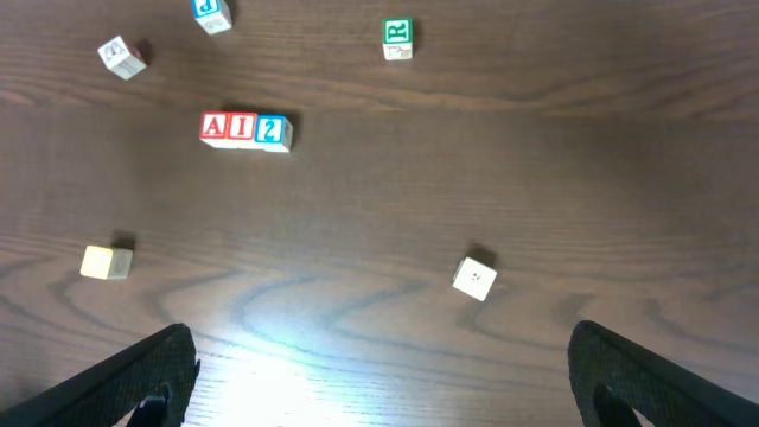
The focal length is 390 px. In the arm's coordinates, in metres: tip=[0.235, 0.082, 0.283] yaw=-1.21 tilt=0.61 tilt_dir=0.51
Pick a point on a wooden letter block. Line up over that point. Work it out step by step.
Wooden letter block: pixel (396, 25)
Where the gripper would land: (407, 297)
Offset right in the picture ≈ -0.009 m
Offset up in the picture ≈ 0.274 m
Picture right, in the arm's axes = (cos(yaw), sin(yaw)) = (cos(-1.21), sin(-1.21)) = (0.353, -0.936)
Picture up, in the arm's axes = (-sin(yaw), cos(yaw)) = (0.936, 0.353)
Move = offset right × picture right + offset up × picture up = -0.009 × (0.353, -0.936) + 0.274 × (0.936, 0.353) = (0.253, 0.105) m
New position = tip + move = (0.235, 0.082) + (0.253, 0.105) = (0.488, 0.187) m
Distance to move = √(0.253² + 0.105²) = 0.274 m
Lined up to begin with (within 0.02 m)? 0.274 ≥ 0.02, so no
